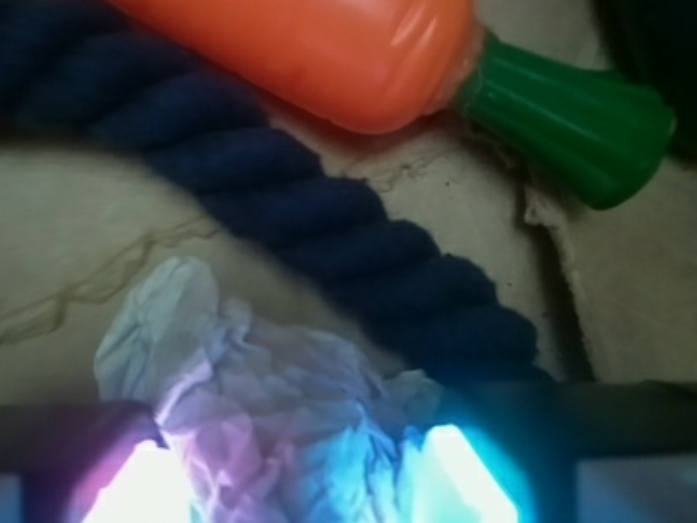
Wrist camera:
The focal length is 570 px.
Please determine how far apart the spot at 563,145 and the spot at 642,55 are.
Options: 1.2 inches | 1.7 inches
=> 1.2 inches
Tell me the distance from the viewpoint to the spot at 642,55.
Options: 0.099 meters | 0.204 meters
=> 0.099 meters
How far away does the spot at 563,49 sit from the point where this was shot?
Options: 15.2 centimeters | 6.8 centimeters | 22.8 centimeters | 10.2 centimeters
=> 10.2 centimeters
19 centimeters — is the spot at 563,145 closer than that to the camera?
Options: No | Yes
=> Yes
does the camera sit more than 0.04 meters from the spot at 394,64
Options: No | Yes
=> Yes
